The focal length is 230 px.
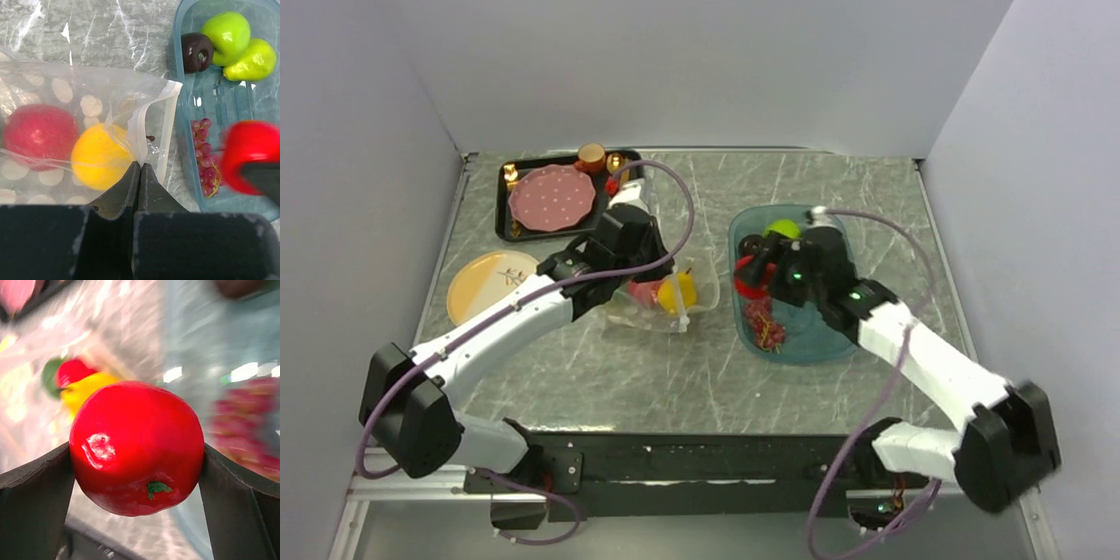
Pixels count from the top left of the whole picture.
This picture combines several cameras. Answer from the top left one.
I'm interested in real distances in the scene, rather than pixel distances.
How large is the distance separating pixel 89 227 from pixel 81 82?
0.290 metres

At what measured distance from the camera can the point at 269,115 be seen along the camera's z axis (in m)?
0.468

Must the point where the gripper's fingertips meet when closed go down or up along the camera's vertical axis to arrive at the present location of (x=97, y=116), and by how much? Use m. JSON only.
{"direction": "up", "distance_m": 0.048}

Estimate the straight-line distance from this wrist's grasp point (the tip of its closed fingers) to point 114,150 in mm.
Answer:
97

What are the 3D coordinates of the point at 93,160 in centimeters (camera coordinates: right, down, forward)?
(-4.9, 2.2, 24.1)

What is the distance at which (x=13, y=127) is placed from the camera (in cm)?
24.9

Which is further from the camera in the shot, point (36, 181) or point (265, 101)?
point (265, 101)

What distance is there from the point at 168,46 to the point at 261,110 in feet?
0.796

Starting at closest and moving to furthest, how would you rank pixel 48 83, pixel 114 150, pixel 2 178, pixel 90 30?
pixel 114 150 < pixel 2 178 < pixel 48 83 < pixel 90 30

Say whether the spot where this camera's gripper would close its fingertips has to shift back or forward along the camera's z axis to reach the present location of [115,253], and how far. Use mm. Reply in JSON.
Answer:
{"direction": "back", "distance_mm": 92}

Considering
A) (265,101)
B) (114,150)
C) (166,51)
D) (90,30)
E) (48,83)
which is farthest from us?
(265,101)

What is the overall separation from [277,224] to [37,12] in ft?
1.925

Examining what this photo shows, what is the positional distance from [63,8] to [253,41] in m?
0.299

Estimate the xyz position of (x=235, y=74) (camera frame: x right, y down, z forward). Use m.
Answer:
(0.166, -0.113, 0.385)

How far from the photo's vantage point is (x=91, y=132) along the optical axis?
25.5cm

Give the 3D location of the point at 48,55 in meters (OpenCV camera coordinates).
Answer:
(-0.120, -0.110, 0.304)

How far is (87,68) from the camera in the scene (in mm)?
320

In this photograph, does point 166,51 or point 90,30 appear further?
point 166,51

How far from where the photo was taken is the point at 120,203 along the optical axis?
0.269 feet

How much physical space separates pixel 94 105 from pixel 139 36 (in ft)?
0.467

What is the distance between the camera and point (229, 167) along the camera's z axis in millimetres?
198

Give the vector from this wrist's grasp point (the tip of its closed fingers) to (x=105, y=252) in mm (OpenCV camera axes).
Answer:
(-10, 7, -97)

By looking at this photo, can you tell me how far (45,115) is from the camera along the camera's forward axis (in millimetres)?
250

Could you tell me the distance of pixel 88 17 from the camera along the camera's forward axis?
0.325 m

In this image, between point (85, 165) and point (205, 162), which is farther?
point (205, 162)

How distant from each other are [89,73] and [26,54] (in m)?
0.079

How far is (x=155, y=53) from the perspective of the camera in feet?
1.198
